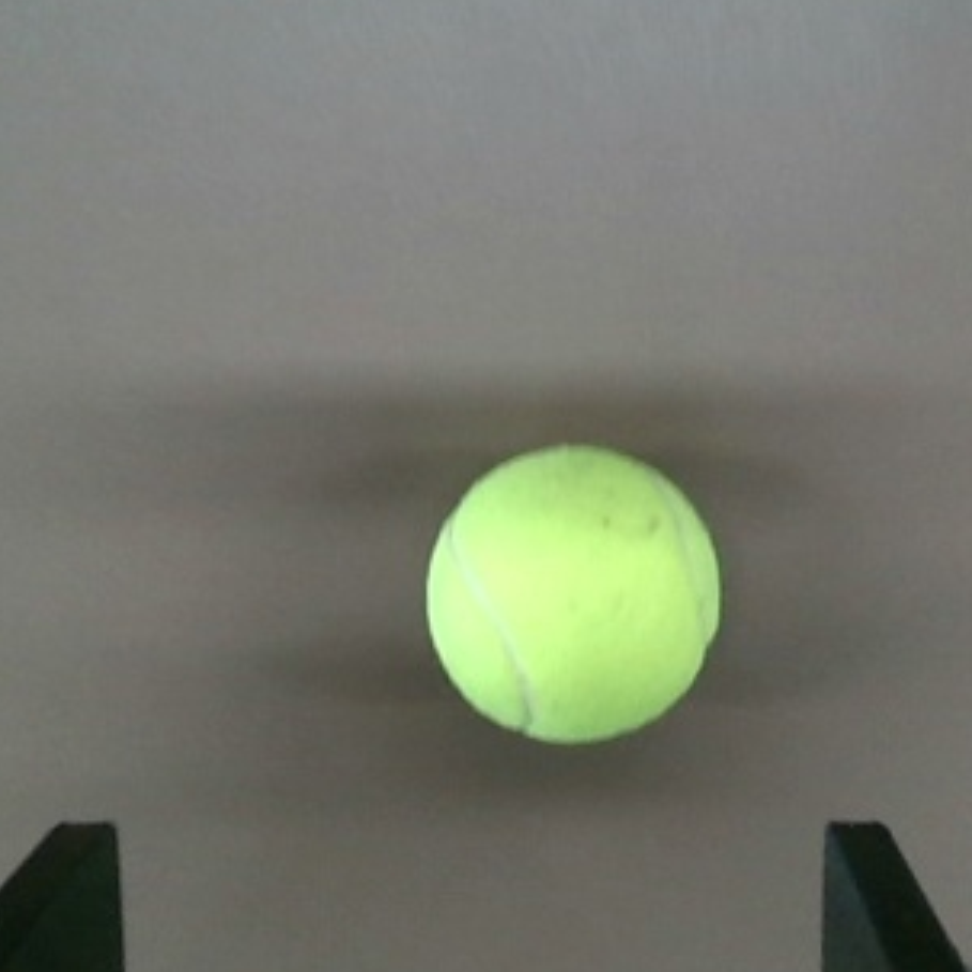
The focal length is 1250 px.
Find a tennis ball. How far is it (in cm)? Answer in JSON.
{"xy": [575, 575], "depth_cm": 26.5}
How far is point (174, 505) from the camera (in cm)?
30.6
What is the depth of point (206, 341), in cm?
29.8
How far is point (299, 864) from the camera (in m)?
0.325
